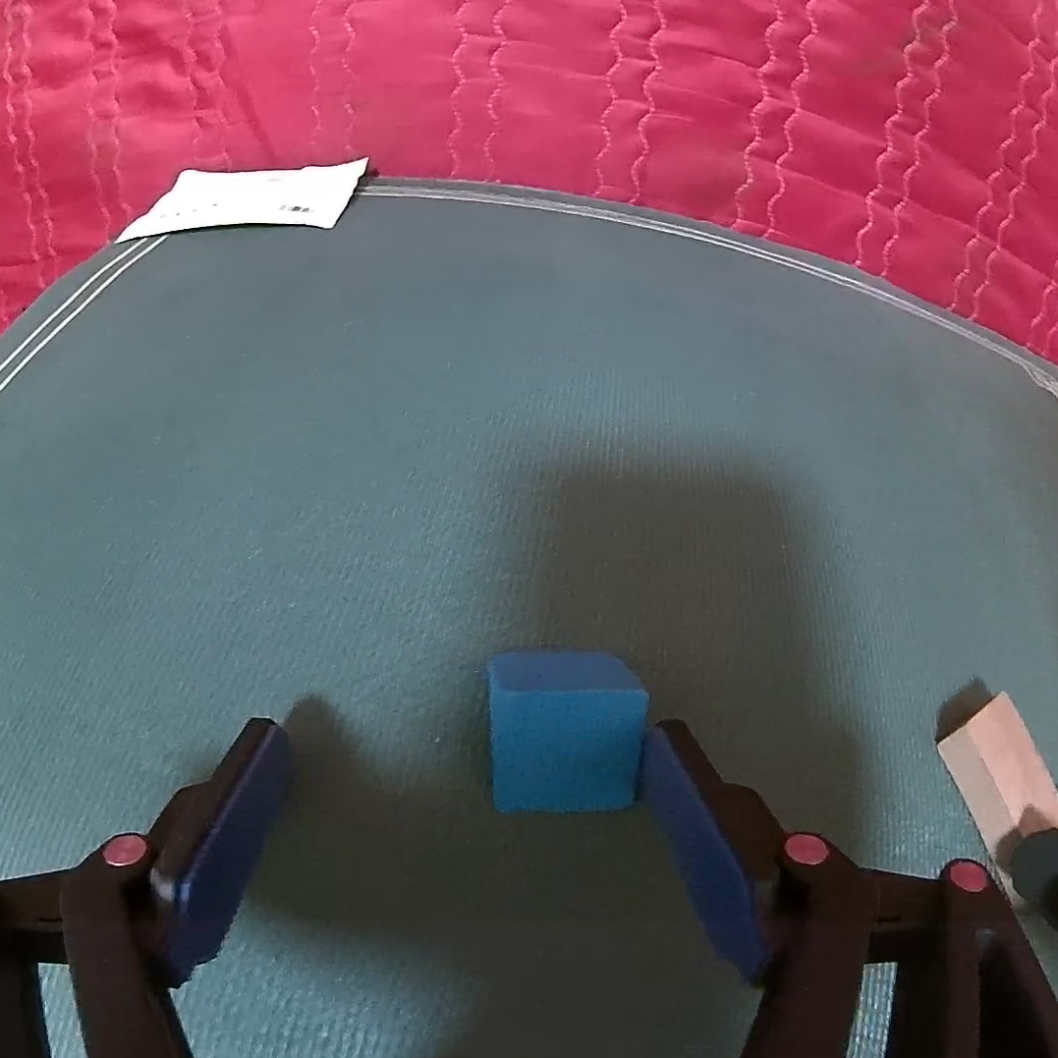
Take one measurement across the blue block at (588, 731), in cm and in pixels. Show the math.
Actual size: about 3.0 cm
Edge pixels: (490, 731), (644, 731)
Size in the image = 644 - 490 = 154 px
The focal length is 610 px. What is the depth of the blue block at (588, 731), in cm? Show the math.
Depth = focal length * actual size / size in the image = 610 * 3.0 / 154 = 11.9 cm
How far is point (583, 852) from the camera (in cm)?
11.3
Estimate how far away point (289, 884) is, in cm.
10.5
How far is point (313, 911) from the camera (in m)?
0.102
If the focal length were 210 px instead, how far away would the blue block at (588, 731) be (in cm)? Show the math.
Depth = focal length * actual size / size in the image = 210 * 3.0 / 154 = 4.1 cm
